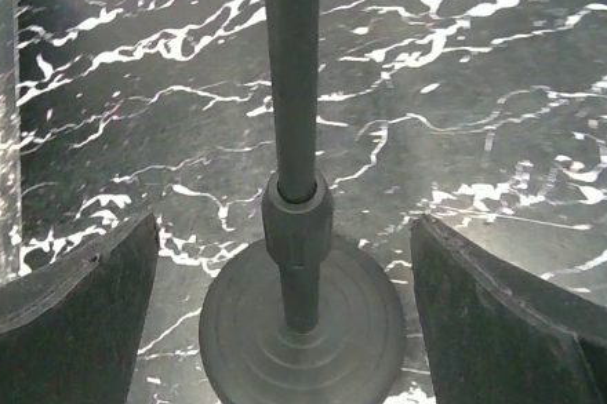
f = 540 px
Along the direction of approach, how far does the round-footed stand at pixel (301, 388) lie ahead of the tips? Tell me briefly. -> The round-footed stand at pixel (301, 388) is 0.3 in ahead.
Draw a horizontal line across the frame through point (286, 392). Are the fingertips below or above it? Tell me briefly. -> The fingertips appear above point (286, 392) in the frame.
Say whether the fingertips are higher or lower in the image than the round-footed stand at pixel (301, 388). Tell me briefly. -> The fingertips are higher in the image.
